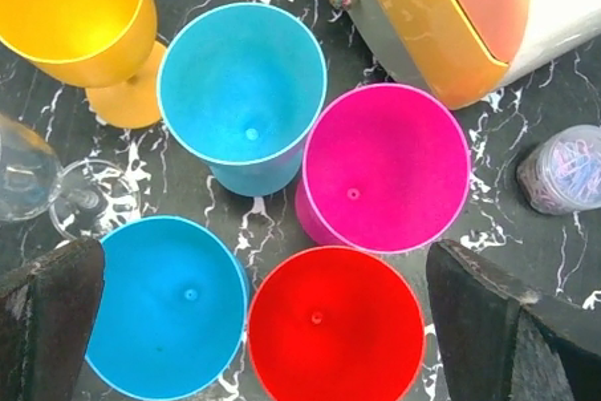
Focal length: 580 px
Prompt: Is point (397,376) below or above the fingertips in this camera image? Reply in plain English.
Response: In the camera image, point (397,376) is below the fingertips.

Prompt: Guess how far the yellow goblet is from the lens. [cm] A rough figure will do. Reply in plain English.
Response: Maybe 35 centimetres.

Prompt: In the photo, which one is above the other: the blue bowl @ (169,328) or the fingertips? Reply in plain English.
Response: The fingertips appear above the blue bowl @ (169,328) in the photo.

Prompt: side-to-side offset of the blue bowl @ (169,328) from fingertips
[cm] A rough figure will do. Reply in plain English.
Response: Should be 7 centimetres left.

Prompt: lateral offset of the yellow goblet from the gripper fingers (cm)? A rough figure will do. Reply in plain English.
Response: Should be 13 centimetres left.

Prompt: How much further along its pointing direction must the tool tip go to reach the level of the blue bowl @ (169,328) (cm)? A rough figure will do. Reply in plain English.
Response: 8 centimetres in the pointing direction.

